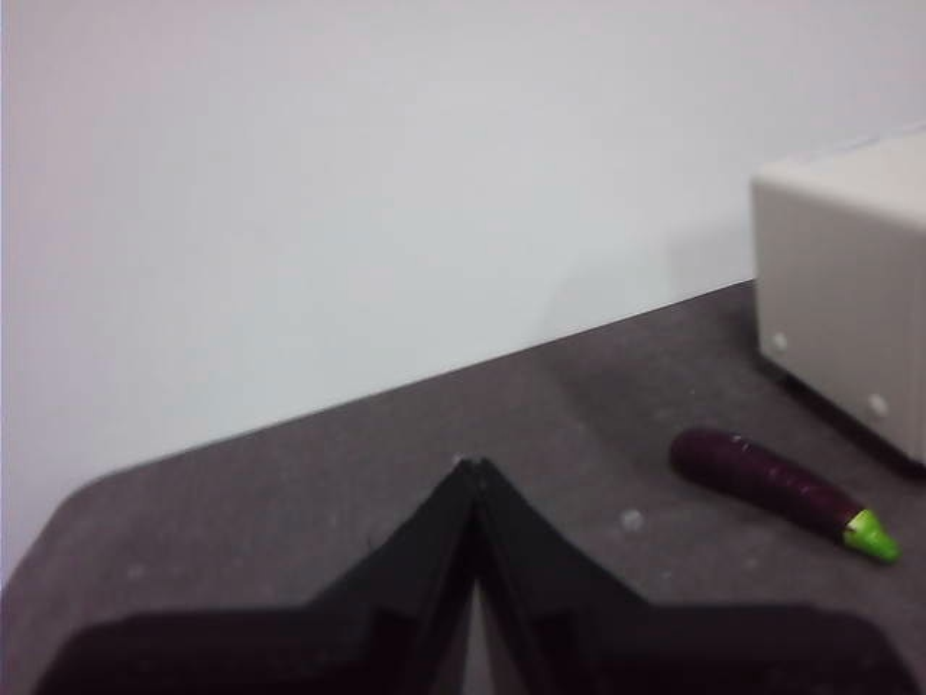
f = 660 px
Counting only the direction the gripper points, the purple eggplant located at (773, 487) is ahead of the jaw tips by 29 cm.
To be in line with the oven located at (845, 288), the fingertips should slide 26 cm to the right.
To line the gripper up with the purple eggplant located at (773, 487), it needs to move 20 cm to the right.
